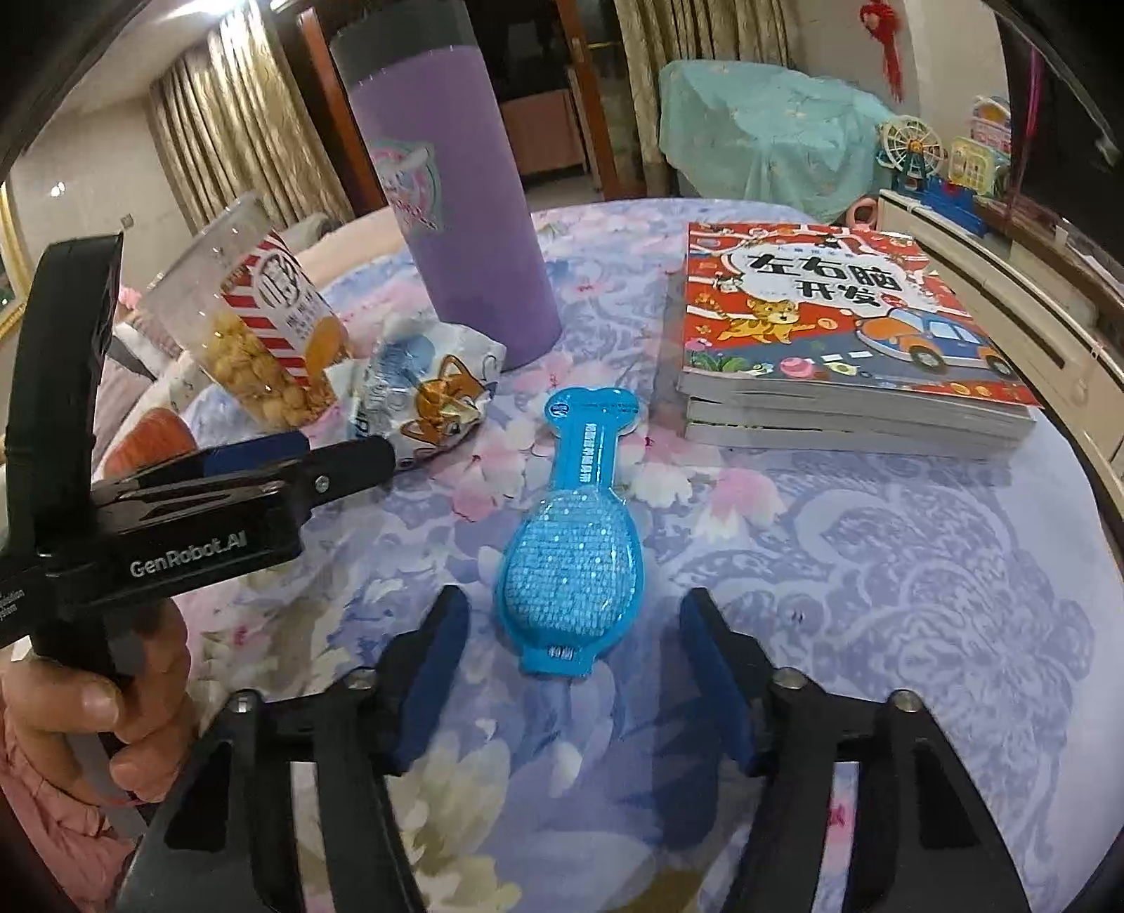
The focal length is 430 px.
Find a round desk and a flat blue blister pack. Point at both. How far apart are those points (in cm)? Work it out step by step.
Round desk: at (914, 562), depth ≈ 10.5 cm
Flat blue blister pack: at (573, 562), depth ≈ 12.5 cm
Offset in the image plane ≈ 10.9 cm
Depth offset = 12.5 - 10.5 = 2.0 cm
Distance = sqrt(offset in the image plane^2 + depth offset^2) = sqrt(10.9^2 + 2.0^2) = 11.1 cm
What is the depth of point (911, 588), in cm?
10.0
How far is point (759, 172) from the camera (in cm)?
105.2
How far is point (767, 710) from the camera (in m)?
0.068
